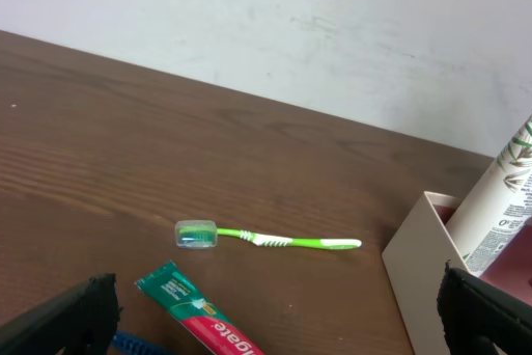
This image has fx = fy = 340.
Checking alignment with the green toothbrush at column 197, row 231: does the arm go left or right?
left
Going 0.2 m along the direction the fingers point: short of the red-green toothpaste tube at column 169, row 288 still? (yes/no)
no
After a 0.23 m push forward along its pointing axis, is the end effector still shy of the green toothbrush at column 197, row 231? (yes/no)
no
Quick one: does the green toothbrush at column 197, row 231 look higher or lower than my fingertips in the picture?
higher
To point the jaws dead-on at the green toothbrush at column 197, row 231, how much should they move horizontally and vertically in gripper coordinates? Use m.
left: 0.068 m, down: 0.114 m
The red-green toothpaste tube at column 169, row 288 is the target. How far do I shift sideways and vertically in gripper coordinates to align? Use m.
left: 0.078 m, down: 0.121 m
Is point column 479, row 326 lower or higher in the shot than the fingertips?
lower
